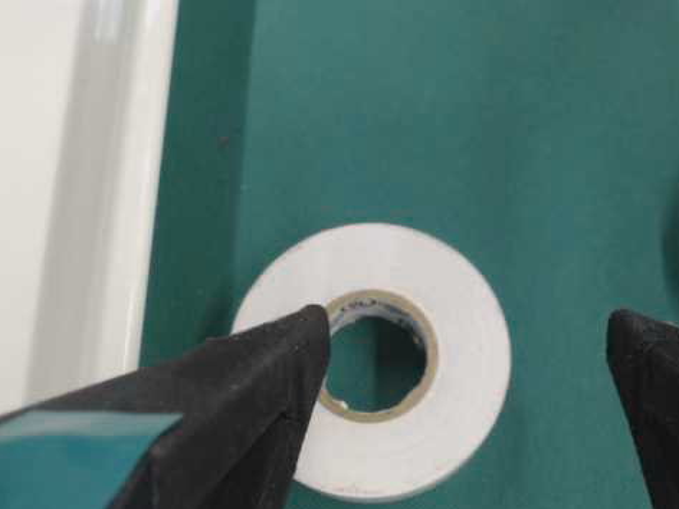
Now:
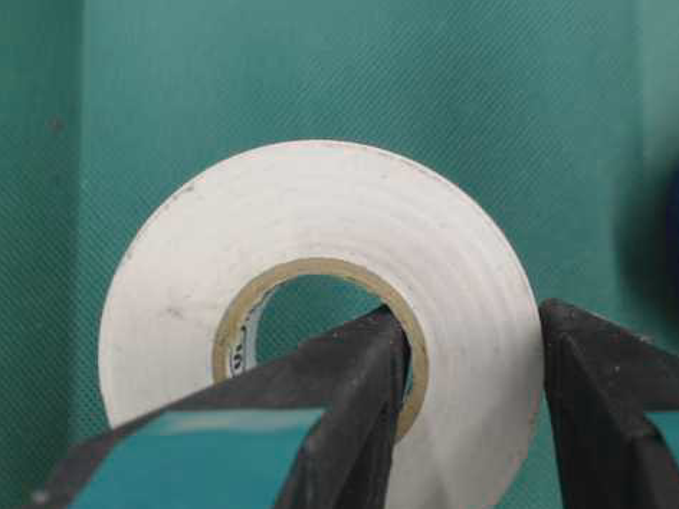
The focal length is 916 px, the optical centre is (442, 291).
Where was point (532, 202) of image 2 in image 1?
[597, 223]
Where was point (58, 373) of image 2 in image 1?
[213, 331]
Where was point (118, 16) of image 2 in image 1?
[277, 63]
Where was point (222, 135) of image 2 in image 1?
[353, 157]
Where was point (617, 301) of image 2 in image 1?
[663, 304]
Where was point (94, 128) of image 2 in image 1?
[253, 146]
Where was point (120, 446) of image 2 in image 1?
on the gripper
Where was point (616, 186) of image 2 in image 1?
[664, 214]
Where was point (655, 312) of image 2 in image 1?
out of view
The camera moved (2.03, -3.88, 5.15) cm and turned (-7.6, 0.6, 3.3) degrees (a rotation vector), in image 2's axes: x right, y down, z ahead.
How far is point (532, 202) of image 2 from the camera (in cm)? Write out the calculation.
Same point in image 1: (597, 223)
Lens distortion: small
Without the rotation = (597, 223) rotated by (7.6, -0.6, -3.3) degrees = (582, 90)
Parallax in y = 90 − 202 = -112 px
Pixels from centre = 90 − 291 = -201 px
Depth = (focal length × move down − pixels from centre × move ahead) / parallax = (916 × (-3.88) − (-201) × 5.15) / (-112) = (-3554.08 − (-1035.15)) / (-112) = -2518.93 / (-112) = 22.5 cm
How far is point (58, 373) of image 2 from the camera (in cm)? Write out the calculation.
Same point in image 1: (213, 331)
Lens distortion: small
Without the rotation = (213, 331) rotated by (7.6, -0.6, -3.3) degrees = (201, 223)
Parallax in y = 223 − 373 = -150 px
Pixels from centre = 223 − 291 = -68 px
Depth = (focal length × move down − pixels from centre × move ahead) / parallax = (916 × (-3.88) − (-68) × 5.15) / (-150) = (-3554.08 − (-350.2)) / (-150) = -3203.88 / (-150) = 21.4 cm
